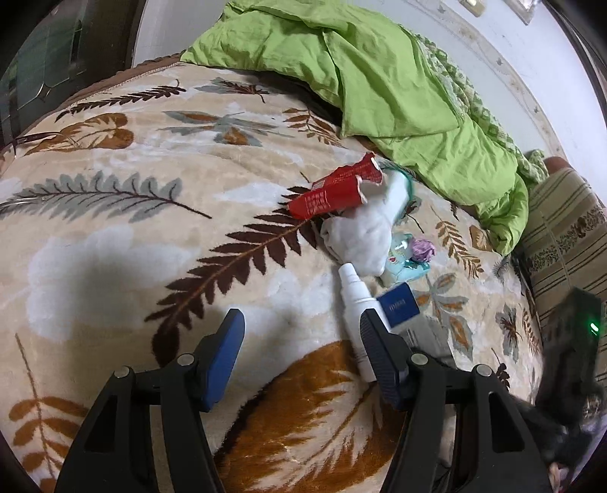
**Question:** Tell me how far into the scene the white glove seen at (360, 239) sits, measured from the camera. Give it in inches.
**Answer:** Roughly 7.4 in from the viewpoint.

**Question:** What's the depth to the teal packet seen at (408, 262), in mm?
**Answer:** It's 233 mm away.

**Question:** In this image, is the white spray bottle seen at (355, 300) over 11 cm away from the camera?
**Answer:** Yes.

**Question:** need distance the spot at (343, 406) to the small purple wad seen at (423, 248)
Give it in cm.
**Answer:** Close to 18.2 cm.

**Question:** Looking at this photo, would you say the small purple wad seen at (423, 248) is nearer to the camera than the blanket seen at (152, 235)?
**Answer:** No.

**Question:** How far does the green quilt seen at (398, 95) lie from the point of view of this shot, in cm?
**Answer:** Somewhere near 35.8 cm.

